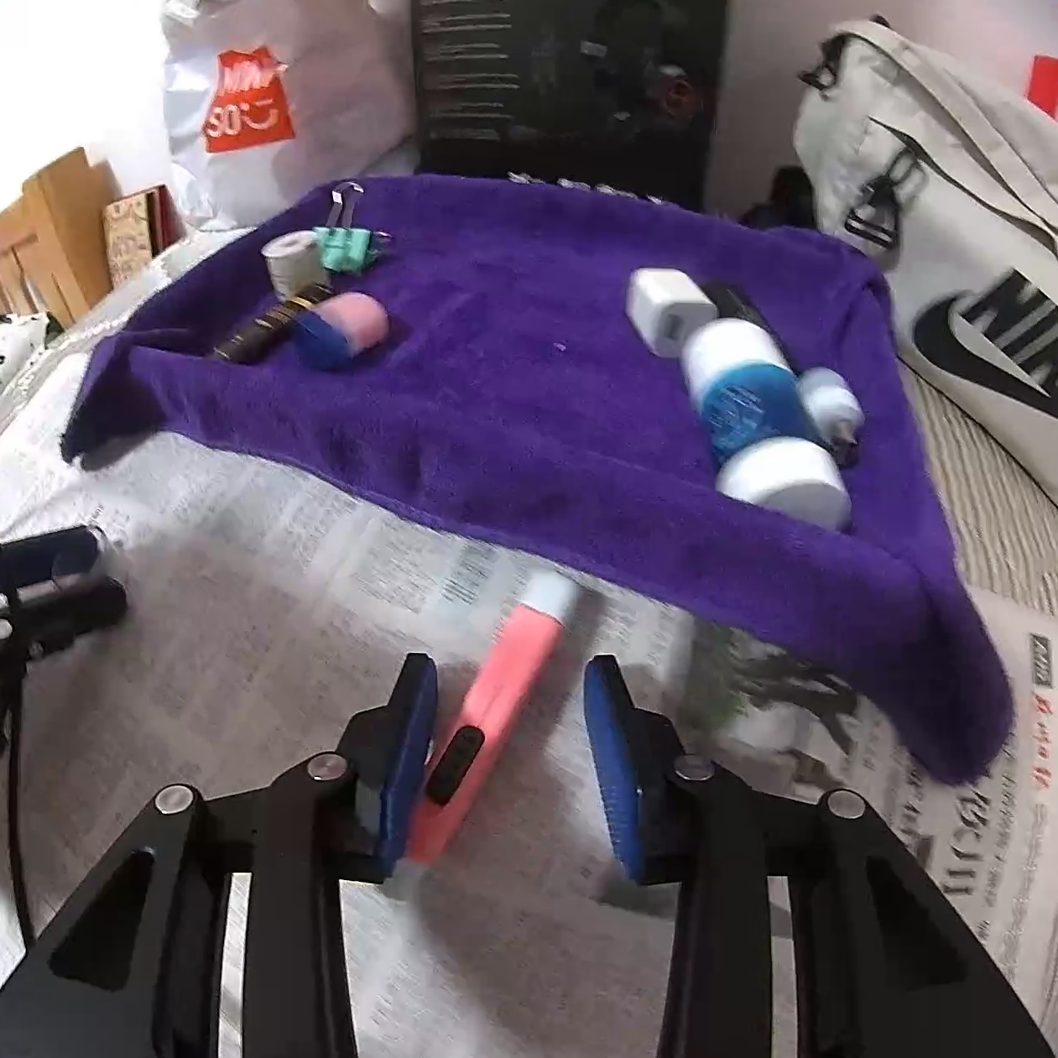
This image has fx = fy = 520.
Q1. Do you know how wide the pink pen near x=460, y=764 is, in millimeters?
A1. 13 mm or so.

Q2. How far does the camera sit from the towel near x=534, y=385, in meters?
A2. Roughly 0.185 m from the viewpoint.

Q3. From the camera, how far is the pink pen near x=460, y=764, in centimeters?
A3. The camera is 10.7 cm from the pink pen near x=460, y=764.

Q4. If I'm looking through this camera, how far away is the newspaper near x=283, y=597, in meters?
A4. Estimated at 0.141 m.

